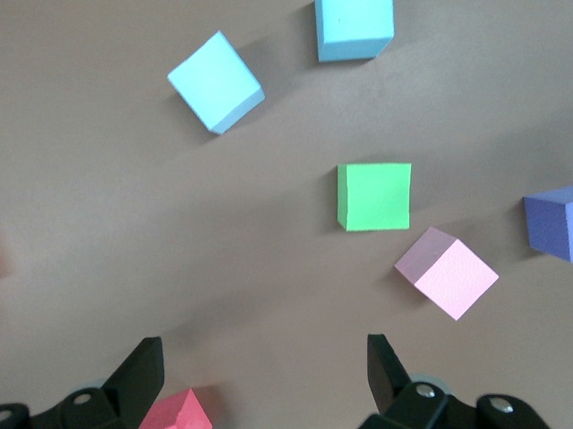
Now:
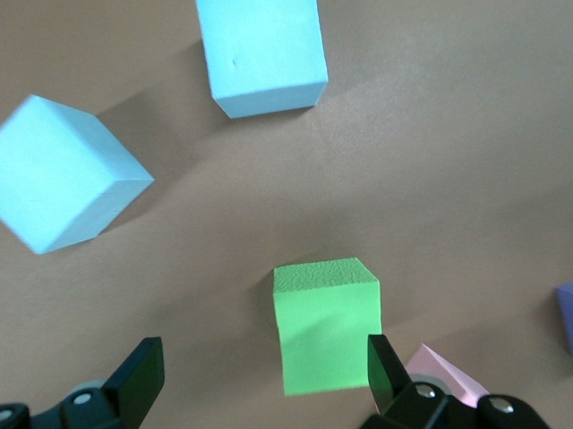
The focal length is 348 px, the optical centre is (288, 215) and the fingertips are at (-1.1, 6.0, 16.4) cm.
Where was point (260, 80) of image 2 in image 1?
[353, 33]
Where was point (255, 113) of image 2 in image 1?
[338, 59]
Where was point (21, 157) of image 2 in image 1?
[206, 68]
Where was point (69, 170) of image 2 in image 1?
[234, 79]
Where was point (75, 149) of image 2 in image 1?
[239, 66]
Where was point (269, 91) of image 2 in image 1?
[357, 41]
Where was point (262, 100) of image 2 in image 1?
[348, 48]
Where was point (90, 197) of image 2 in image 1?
[245, 97]
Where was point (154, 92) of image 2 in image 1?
[271, 39]
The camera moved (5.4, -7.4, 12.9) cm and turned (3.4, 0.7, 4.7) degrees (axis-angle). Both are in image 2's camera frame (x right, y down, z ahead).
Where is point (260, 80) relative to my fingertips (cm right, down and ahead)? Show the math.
Same point in image 1: (353, 33)
Lens distortion: small
With the camera's turn undone = (353, 33) rotated by (-3.4, -0.7, -4.7) degrees = (333, 54)
Disparity in x = 333 - 260 = 73 px
Pixels from centre = 333 - 288 = 45 px
Depth = (focal length * move right - pixels from centre * move ahead) / disparity = (348 * 5.4 - 45 * 12.9) / 73 = (1879.2 - 580.5) / 73 = 1298.7 / 73 = 17.8 cm
Right of the camera = (x - centre x) * depth / focal length = (260 - 288) * 17.8 / 348 = -1.4 cm
Down from the camera = (y - centre y) * depth / focal length = (80 - 215) * 17.8 / 348 = -6.9 cm
Offset = (right, down, depth) - fingertips = (-1.4, -6.9, 17.8) - (-1.1, 6.0, 16.4) = (-0.3, -12.9, 1.4) cm
Is that point where the fingertips would close? no
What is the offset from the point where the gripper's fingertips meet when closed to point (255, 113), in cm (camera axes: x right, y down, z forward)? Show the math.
Same point in image 1: (338, 59)
Lens distortion: small
With the camera's turn undone = (338, 59) rotated by (-3.4, -0.7, -4.7) degrees = (321, 80)
Disparity in x = 321 - 255 = 66 px
Pixels from centre = 321 - 288 = 33 px
Depth = (focal length * move right - pixels from centre * move ahead) / disparity = (348 * 5.4 - 33 * 12.9) / 66 = (1879.2 - 425.7) / 66 = 1453.5 / 66 = 22.0 cm
Right of the camera = (x - centre x) * depth / focal length = (255 - 288) * 22.0 / 348 = -2.1 cm
Down from the camera = (y - centre y) * depth / focal length = (113 - 215) * 22.0 / 348 = -6.4 cm
Offset = (right, down, depth) - fingertips = (-2.1, -6.4, 22.0) - (-1.1, 6.0, 16.4) = (-1.0, -12.4, 5.6) cm
Is that point where the fingertips would close? no
